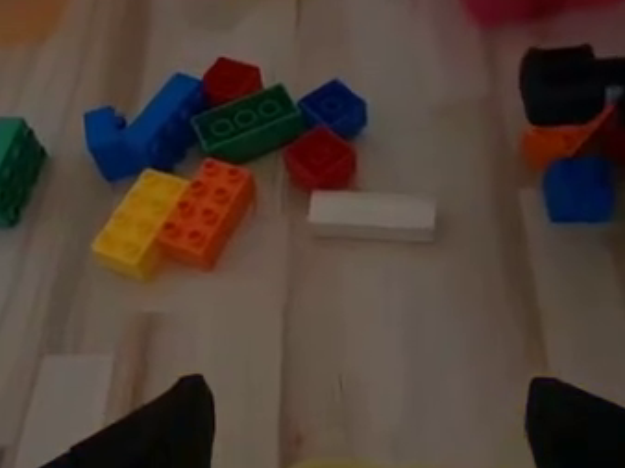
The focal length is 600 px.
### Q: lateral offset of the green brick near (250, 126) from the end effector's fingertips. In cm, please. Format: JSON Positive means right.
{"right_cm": -5.8}

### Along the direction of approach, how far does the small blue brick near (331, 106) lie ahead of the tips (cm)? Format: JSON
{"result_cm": 30.0}

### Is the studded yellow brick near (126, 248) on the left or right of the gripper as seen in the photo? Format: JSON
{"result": "left"}

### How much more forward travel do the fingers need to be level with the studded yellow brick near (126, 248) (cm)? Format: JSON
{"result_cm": 22.9}

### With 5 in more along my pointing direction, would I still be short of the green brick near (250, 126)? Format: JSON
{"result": true}

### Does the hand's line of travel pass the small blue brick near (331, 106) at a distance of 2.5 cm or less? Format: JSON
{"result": false}

